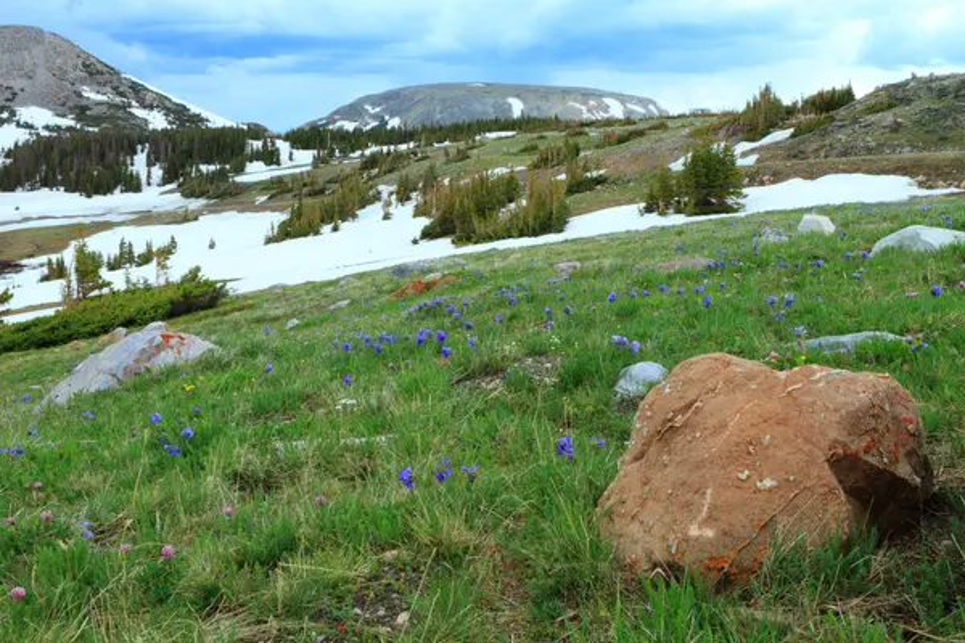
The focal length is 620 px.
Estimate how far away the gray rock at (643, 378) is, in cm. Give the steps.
Edge pixels: (615, 397), (657, 362)
Real size: about 38.7 cm
Size in pixels = sqrt((657 - 615)^2 + (397 - 362)^2) = 55 px
Depth = focal length * real size / size in pixels = 620 * 38.7 / 55 = 436.3 cm
